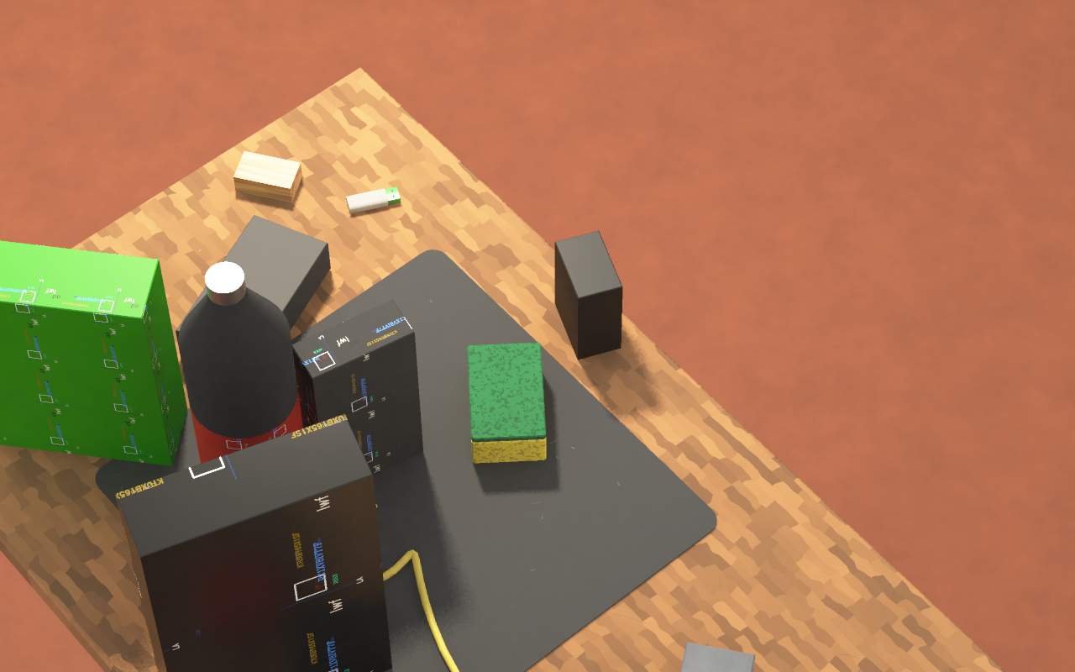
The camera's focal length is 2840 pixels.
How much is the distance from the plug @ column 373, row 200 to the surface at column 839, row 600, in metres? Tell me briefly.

The plug @ column 373, row 200 and the surface at column 839, row 600 are 0.58 m apart.

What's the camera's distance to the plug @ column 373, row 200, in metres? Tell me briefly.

From where the picture was taken, the plug @ column 373, row 200 is about 2.60 m away.

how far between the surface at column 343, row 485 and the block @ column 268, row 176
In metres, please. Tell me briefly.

Straight-line distance, the surface at column 343, row 485 to the block @ column 268, row 176: 0.59 m.

